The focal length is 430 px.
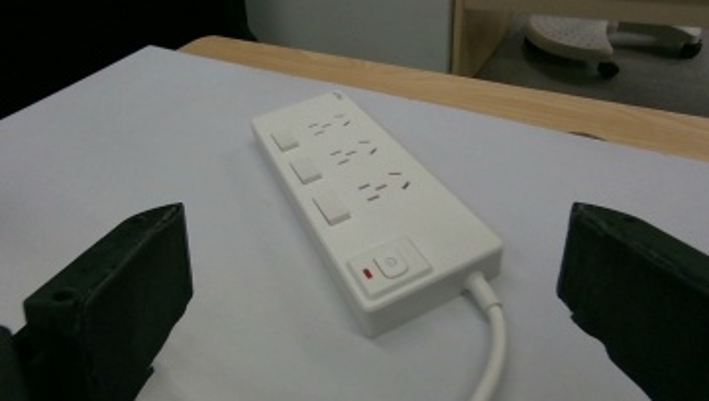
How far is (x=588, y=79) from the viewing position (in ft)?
5.238

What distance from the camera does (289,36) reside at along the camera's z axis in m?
1.782

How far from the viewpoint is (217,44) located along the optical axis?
61.5 cm

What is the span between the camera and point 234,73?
48.3cm

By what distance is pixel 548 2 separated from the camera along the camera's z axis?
4.108ft

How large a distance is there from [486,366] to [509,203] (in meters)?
0.118

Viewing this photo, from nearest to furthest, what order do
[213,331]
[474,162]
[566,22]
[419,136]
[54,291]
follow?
[54,291] → [213,331] → [474,162] → [419,136] → [566,22]

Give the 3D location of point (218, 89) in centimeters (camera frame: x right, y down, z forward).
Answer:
(-14.8, -12.1, 45.7)

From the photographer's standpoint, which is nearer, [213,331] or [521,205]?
[213,331]

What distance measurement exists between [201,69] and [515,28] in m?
1.834

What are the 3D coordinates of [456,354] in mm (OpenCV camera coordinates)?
(50, 77, 215)

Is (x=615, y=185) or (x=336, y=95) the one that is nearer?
(x=615, y=185)

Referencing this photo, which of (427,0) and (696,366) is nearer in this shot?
(696,366)

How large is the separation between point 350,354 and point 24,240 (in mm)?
264

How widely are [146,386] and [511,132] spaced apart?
1.004 feet

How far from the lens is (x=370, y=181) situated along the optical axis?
27.9 cm

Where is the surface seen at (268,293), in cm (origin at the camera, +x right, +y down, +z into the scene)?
(-5.2, 5.5, 25.2)

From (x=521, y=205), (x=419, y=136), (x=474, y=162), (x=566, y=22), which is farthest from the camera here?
(x=566, y=22)

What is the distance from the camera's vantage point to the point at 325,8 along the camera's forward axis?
1617 millimetres

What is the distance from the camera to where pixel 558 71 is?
165.7cm

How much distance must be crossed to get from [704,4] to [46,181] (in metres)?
1.437

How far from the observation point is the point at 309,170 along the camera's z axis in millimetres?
291
